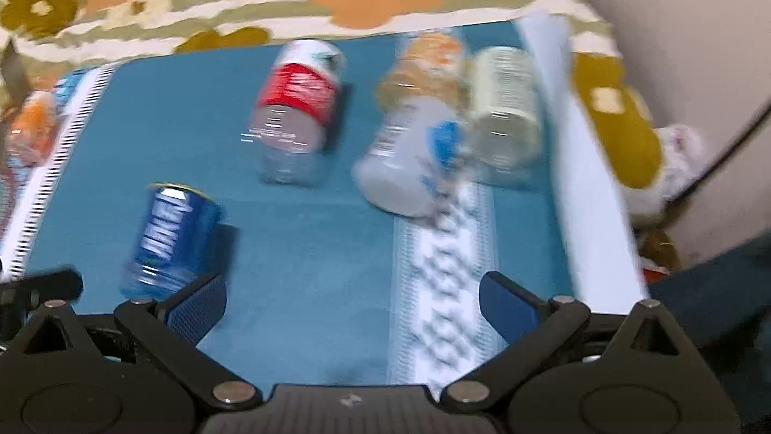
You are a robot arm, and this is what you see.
How long is the white bottle at (407, 160), as best you can tell? Give it in cm. Number only. -> 8.9
How wide is the white bottle at (407, 160) where the fingers would close on it? Give it in cm. Number only. -> 5.5
